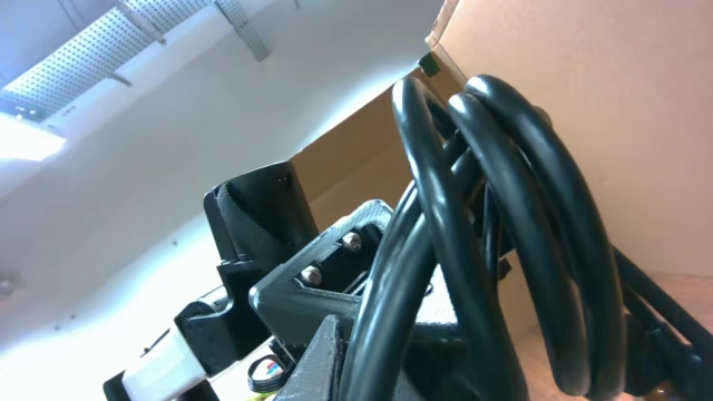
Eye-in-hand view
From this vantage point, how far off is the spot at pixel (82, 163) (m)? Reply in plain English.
I'd estimate 2.57 m.

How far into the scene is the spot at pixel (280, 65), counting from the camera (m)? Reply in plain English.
Looks like 2.51 m.

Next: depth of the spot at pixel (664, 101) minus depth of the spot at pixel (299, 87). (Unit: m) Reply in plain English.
Estimated -1.94 m.

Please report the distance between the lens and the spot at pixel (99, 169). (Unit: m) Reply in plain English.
It's 2.56 m away.

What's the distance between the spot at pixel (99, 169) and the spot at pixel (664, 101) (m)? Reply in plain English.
~3.05 m

